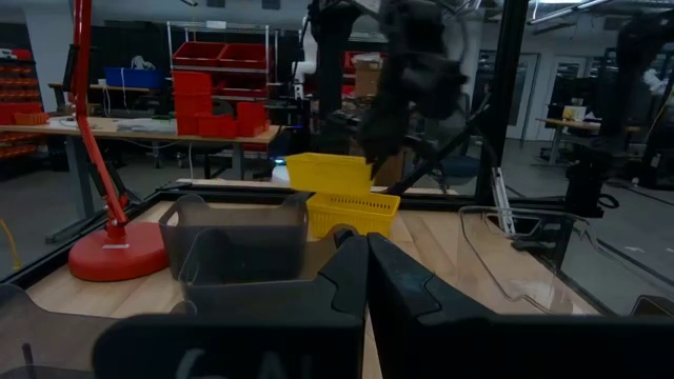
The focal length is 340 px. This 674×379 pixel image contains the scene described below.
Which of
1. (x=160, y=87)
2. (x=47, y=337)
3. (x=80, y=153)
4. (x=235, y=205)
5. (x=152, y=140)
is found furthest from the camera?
(x=160, y=87)

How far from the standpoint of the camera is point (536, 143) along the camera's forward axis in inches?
186.43

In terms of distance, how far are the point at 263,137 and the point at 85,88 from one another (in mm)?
1673

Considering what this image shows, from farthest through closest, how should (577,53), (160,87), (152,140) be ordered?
(577,53)
(160,87)
(152,140)

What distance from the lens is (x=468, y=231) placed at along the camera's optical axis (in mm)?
672

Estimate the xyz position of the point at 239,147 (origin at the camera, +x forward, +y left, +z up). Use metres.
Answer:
(2.368, 0.697, 0.312)

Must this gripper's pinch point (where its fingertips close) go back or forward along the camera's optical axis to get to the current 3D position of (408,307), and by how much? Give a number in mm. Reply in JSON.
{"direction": "back", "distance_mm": 45}

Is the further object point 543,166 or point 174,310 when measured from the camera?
point 543,166

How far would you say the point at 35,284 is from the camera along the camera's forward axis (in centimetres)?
43.3

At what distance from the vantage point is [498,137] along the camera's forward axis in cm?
72.6

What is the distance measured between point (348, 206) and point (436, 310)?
2.001 ft

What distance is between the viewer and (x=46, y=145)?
3711mm

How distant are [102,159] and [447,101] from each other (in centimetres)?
51.5

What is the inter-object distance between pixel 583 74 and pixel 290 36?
3839mm

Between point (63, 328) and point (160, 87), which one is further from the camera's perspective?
point (160, 87)

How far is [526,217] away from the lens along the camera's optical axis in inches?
27.00

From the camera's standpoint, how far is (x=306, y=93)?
2416 mm

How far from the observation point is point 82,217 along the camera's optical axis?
8.877 feet

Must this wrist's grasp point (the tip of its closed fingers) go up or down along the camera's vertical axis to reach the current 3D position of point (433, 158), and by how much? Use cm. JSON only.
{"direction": "up", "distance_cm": 7.2}

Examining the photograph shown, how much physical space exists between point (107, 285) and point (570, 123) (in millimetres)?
4441

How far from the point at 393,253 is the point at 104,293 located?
470 millimetres

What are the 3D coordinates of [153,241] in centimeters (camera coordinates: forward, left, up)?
(50.6, 27.9, -7.3)

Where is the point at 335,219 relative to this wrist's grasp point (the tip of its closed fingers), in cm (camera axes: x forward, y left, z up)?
(48.3, 1.8, -2.7)

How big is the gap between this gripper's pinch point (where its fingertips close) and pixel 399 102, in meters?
0.409

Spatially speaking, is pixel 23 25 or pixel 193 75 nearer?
pixel 193 75

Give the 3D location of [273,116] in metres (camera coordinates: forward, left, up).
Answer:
(2.642, 0.516, 0.593)

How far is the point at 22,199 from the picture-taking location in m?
3.044
